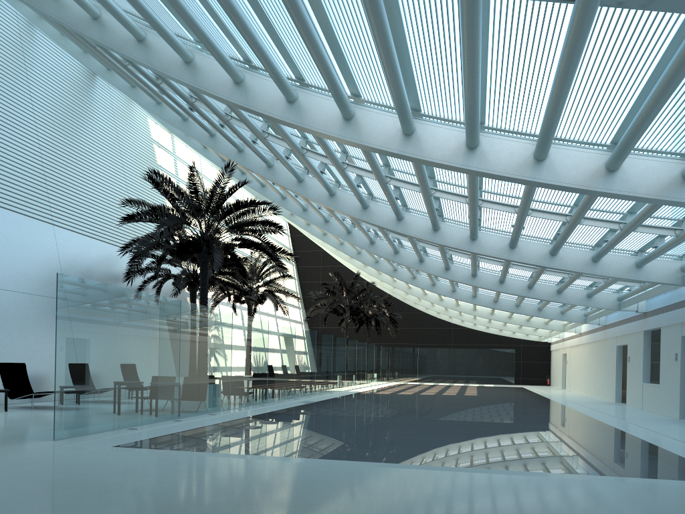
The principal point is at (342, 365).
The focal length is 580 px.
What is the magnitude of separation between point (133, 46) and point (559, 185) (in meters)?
7.14

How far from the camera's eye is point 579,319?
25219 mm

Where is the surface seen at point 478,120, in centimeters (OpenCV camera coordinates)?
(175, -314, 749)

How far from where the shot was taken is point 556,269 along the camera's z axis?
46.1 feet

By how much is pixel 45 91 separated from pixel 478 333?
32.6m

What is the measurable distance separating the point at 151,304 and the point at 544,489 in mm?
8613

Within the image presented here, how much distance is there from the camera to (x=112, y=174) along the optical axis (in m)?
23.3

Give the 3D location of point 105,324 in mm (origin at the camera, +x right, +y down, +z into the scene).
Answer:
(-4223, -724, 10385)

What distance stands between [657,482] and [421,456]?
122 inches

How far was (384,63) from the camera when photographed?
21.5 feet

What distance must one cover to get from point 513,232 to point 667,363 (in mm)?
7574

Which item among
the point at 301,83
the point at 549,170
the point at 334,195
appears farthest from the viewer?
the point at 334,195

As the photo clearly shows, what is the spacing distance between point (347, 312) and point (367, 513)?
28294mm

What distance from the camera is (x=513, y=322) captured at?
3168 cm

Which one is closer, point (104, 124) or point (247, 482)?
point (247, 482)

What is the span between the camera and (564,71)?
5698mm

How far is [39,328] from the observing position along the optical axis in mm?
17641

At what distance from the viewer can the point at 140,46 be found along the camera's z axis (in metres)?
9.53

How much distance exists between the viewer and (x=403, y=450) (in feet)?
30.3

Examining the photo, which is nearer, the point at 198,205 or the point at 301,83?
the point at 301,83

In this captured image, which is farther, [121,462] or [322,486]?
[121,462]

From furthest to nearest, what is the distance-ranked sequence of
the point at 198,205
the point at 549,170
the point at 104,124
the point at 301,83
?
the point at 104,124 → the point at 198,205 → the point at 301,83 → the point at 549,170

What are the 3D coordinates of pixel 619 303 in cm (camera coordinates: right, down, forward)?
(912, -205, 1924)
